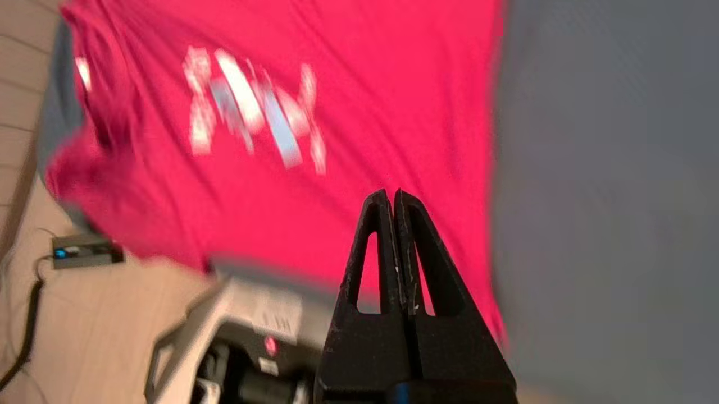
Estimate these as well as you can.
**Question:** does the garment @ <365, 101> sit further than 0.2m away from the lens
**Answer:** yes

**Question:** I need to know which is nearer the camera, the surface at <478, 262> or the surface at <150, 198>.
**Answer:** surface at <478, 262>

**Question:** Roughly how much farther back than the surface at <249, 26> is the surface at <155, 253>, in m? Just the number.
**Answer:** 0.088

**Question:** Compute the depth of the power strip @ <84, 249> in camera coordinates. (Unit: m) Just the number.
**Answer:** 1.230

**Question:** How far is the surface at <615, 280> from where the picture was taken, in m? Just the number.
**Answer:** 0.377

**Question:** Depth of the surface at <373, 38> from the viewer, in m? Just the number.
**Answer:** 0.404

